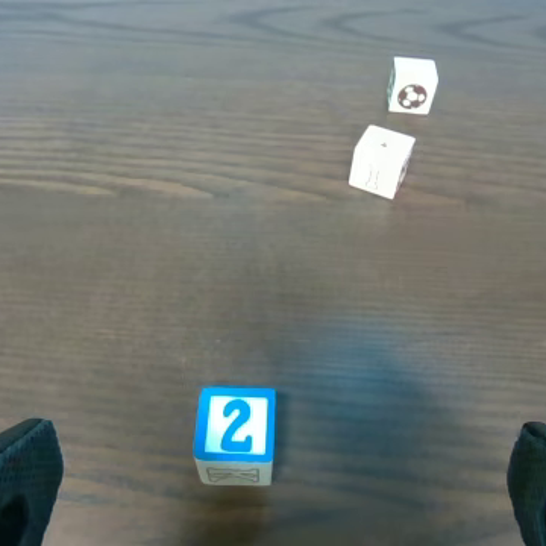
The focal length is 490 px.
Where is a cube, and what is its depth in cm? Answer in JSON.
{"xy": [414, 81], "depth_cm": 35.4}
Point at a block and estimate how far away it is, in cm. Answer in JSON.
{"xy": [235, 408], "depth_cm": 19.0}
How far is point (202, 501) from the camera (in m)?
0.198
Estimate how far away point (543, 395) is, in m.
0.232
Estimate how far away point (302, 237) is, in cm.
29.1
